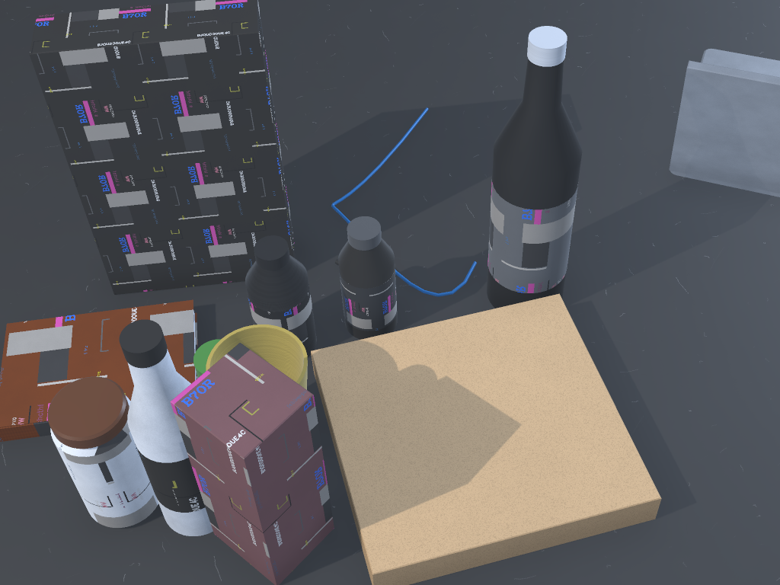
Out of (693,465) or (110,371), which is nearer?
(693,465)

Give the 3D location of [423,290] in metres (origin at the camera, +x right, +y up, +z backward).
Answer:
(0.033, 0.002, -1.057)

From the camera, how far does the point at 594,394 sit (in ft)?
3.045

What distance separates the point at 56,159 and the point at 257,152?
0.369 metres

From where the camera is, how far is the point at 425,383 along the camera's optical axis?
0.943m

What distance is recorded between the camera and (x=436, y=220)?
3.693 feet

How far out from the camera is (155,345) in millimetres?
731

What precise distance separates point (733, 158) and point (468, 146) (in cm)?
28.9

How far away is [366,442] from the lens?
2.966 ft

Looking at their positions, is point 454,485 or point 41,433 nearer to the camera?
point 454,485

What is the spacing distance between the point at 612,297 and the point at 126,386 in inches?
18.63

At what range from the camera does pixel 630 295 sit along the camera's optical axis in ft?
3.437

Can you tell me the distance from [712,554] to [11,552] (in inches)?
22.77

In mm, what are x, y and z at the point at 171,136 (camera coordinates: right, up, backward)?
(-191, 136, -928)

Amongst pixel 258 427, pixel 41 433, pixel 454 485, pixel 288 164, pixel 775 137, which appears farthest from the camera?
pixel 288 164

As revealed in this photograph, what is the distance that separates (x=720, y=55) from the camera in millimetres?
1275

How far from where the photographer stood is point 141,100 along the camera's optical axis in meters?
0.896
